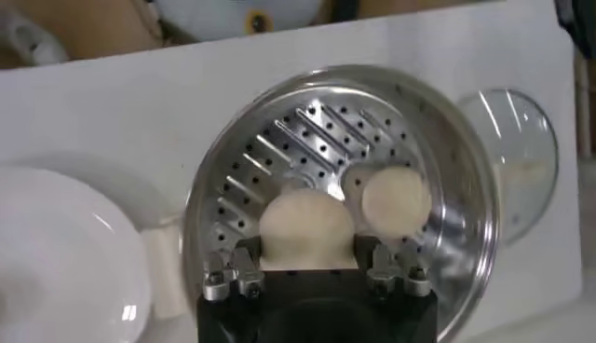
Side to side, the width of the free bun is about 0.072 meters.
Comparing the free bun with the plate, the object at greater depth is the plate.
Straight-line distance, the plate near x=55, y=261 to the free bun near x=396, y=201: 0.448 meters.
